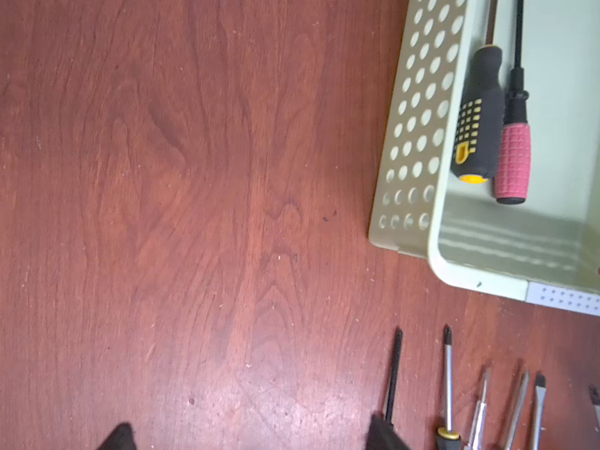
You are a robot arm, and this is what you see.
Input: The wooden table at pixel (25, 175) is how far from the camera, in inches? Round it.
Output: I'd say 8 inches.
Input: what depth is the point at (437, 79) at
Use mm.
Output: The point at (437, 79) sits about 226 millimetres away.
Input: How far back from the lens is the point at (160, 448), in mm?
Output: I'd estimate 237 millimetres.
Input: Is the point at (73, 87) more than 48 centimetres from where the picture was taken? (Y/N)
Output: N.
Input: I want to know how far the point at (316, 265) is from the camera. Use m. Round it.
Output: It's 0.27 metres away.
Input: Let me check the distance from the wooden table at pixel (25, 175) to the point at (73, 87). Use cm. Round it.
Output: About 6 centimetres.
